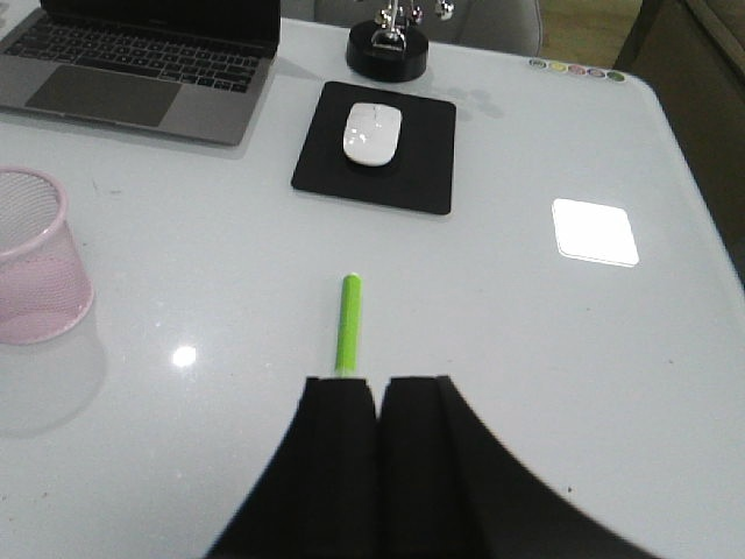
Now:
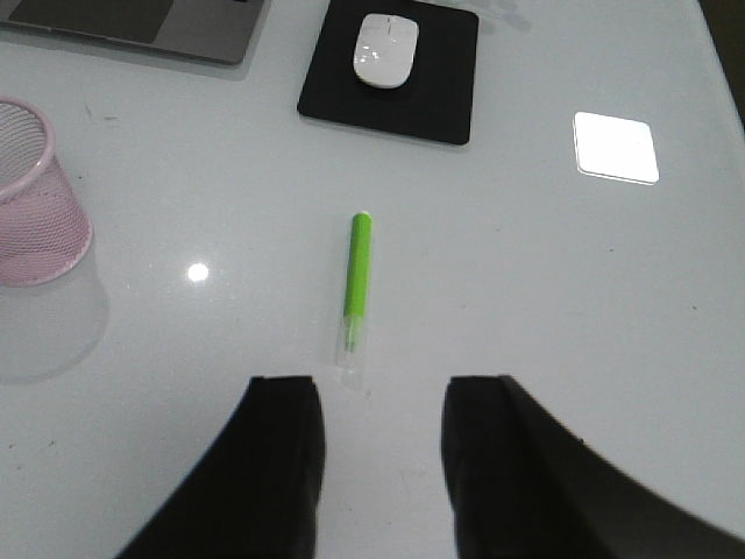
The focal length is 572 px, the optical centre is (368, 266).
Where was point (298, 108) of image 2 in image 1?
[292, 183]
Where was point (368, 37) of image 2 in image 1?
[356, 122]
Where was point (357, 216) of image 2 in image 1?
[348, 277]
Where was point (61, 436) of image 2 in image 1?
[52, 491]
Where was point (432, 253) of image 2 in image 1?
[419, 313]
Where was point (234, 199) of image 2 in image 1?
[230, 264]
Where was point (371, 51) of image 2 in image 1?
[359, 134]
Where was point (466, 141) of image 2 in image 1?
[448, 212]
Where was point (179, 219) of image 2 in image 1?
[177, 283]
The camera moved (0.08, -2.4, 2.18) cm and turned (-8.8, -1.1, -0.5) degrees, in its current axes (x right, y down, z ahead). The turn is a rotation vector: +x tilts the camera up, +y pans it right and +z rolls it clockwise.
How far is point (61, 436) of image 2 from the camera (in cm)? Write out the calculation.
In image 1: (52, 491)
Lens distortion: small
Without the rotation = (52, 491) rotated by (8.8, 1.1, 0.5) degrees = (79, 390)
Disparity in y = 390 - 436 = -46 px
Pixels from centre = 390 - 266 = 124 px
Depth = (focal length · move down - pixels from centre · move ahead) / disparity = (572 · (-2.4) - 124 · 2.18) / (-46) = (-1372.8 - 270.32) / (-46) = -1643.12 / (-46) = 35.7 cm
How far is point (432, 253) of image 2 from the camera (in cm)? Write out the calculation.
In image 1: (419, 313)
Lens distortion: small
Without the rotation = (419, 313) rotated by (8.8, 1.1, 0.5) degrees = (430, 225)
Disparity in y = 225 - 253 = -28 px
Pixels from centre = 225 - 266 = -41 px
Depth = (focal length · move down - pixels from centre · move ahead) / disparity = (572 · (-2.4) - (-41) · 2.18) / (-28) = (-1372.8 - (-89.38)) / (-28) = -1283.42 / (-28) = 45.8 cm
